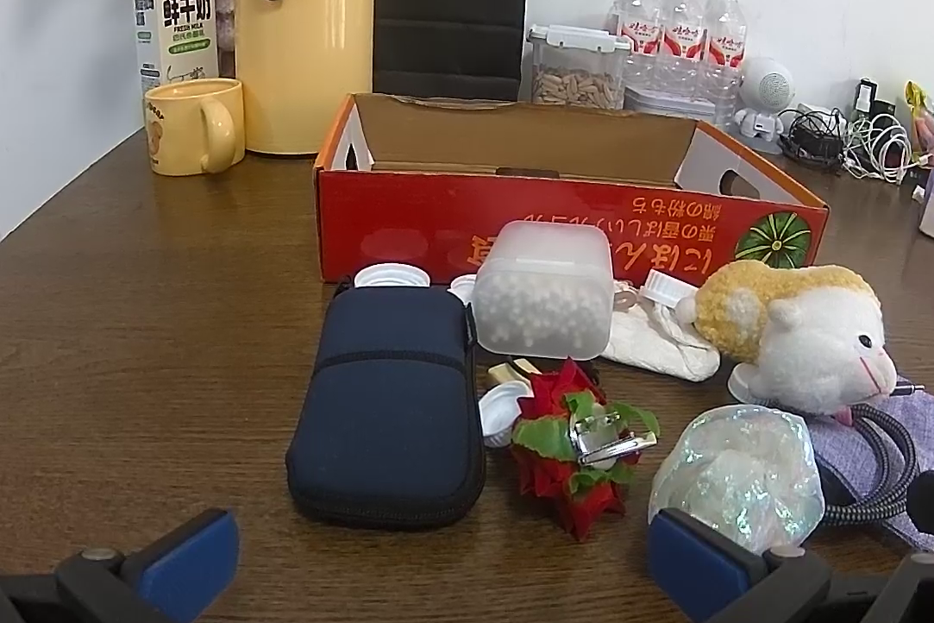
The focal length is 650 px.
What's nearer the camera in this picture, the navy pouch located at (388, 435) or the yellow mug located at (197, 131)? the navy pouch
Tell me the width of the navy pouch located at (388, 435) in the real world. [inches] 2.7 in
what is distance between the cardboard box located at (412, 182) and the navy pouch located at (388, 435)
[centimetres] 16.2 cm
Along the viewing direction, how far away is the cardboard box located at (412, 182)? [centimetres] 33.9 cm
